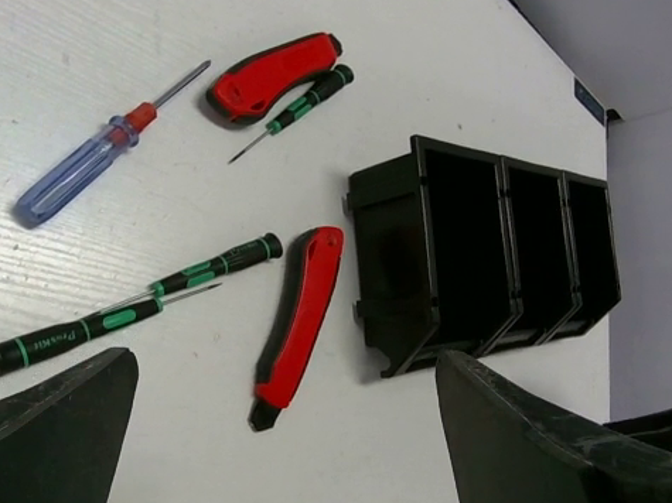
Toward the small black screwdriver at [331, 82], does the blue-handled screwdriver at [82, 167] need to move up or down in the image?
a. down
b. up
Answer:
b.
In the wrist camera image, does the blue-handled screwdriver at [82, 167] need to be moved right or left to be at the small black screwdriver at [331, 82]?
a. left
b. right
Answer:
b.
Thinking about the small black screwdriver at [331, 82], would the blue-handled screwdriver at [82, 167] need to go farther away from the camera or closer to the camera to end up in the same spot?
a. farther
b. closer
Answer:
a.
